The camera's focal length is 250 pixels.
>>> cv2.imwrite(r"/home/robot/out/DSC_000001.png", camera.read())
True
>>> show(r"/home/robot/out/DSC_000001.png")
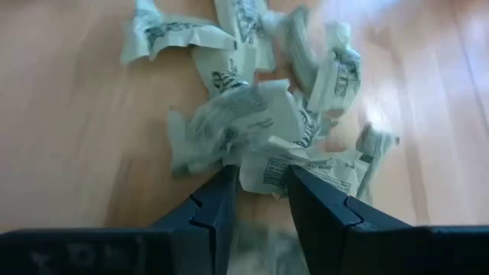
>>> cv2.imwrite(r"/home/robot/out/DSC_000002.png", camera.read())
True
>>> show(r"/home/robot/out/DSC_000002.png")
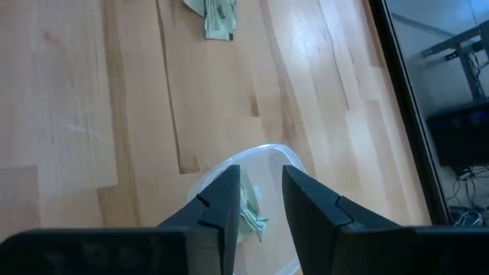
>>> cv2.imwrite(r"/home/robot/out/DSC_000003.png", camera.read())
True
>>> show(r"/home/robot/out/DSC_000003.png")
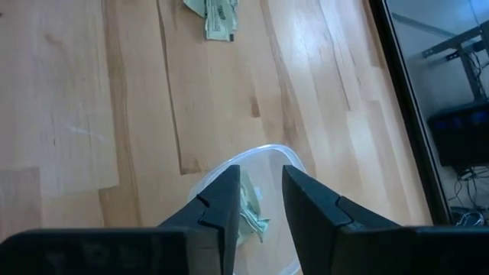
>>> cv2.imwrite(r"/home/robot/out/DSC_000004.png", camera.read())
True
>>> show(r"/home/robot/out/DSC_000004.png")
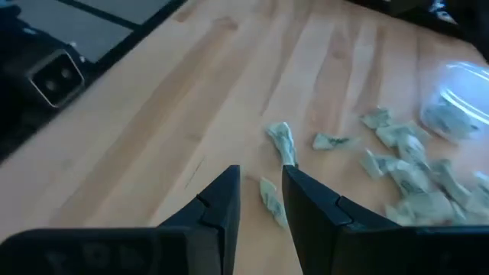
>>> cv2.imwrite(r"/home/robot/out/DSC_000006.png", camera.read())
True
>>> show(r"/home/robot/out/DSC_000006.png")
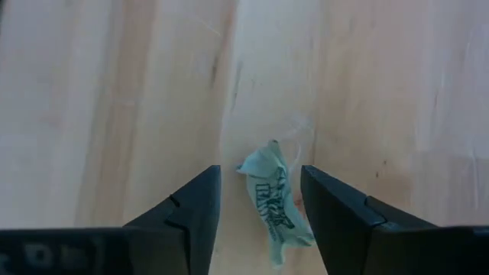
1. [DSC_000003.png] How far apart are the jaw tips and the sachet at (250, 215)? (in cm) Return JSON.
{"answer_cm": 11.8}
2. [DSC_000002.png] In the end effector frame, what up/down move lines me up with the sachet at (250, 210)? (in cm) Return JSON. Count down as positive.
{"down_cm": 8.2}
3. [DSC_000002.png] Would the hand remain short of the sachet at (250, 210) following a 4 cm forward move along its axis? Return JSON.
{"answer": true}
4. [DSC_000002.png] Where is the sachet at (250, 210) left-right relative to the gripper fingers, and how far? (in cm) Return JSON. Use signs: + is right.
{"right_cm": -0.3}
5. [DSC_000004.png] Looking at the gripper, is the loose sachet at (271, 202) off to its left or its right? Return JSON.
{"answer": "right"}
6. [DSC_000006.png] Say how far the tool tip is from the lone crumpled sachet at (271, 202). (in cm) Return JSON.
{"answer_cm": 1.1}
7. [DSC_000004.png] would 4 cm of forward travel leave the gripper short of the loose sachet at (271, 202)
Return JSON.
{"answer": true}
